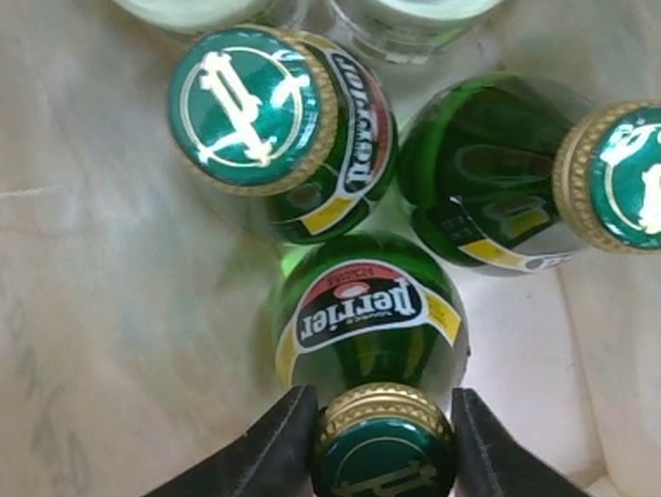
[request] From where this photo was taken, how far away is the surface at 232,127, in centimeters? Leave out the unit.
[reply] 11.3
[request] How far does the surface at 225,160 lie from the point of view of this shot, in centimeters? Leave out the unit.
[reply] 11.5
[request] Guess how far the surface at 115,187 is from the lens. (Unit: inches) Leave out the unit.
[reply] 7.6
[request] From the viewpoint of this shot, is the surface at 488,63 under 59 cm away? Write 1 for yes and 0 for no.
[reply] 1
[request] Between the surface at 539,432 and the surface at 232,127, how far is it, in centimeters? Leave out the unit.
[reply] 24.9
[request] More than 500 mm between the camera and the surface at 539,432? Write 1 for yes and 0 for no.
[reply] 0
